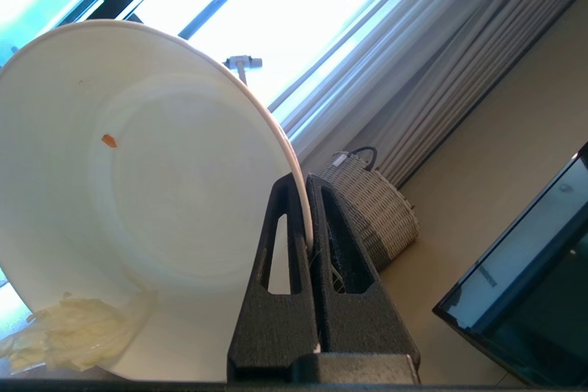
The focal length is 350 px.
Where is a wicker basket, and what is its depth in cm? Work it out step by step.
Position in the image: (381, 211)
Edge pixels: (340, 151), (402, 250)
Apparent span = √((402 − 340)² + (250 − 151)²) = 117 px
Actual span ≈ 43.5 cm
Distance from the camera = focal length × actual span / apparent span = 350 × 43.5 / 117 = 130.1 cm
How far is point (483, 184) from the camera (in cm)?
130.6
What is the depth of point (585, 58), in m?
1.382
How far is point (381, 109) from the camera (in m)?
1.705
